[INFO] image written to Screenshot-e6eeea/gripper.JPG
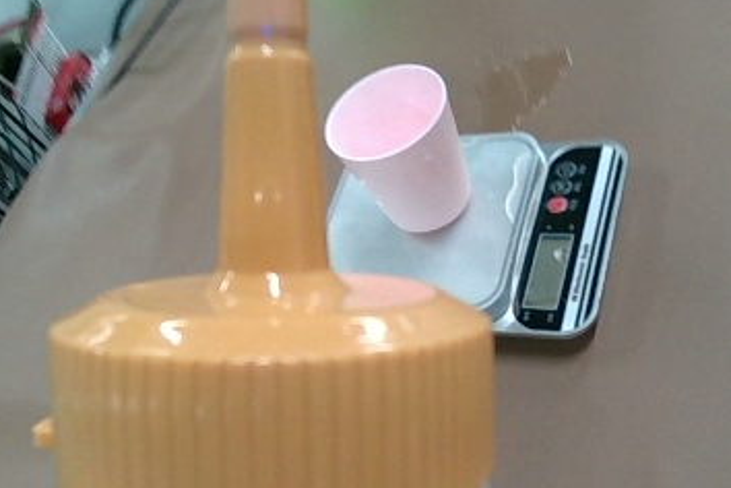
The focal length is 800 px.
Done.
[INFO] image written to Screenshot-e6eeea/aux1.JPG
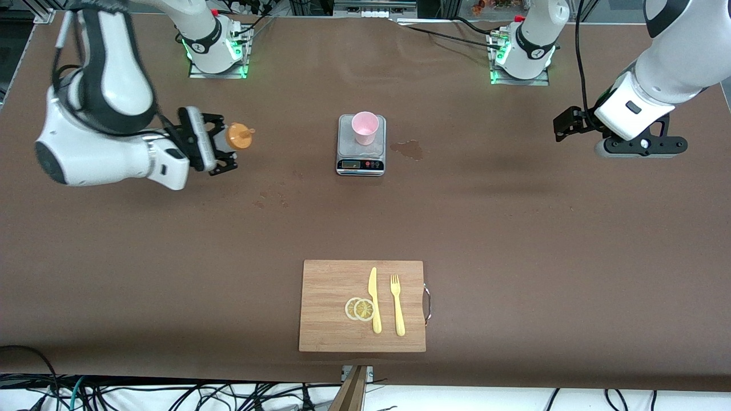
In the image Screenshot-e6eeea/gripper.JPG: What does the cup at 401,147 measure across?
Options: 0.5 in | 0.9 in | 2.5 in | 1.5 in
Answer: 2.5 in
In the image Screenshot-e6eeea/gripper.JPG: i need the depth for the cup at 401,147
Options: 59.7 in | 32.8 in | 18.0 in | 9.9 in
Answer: 18.0 in
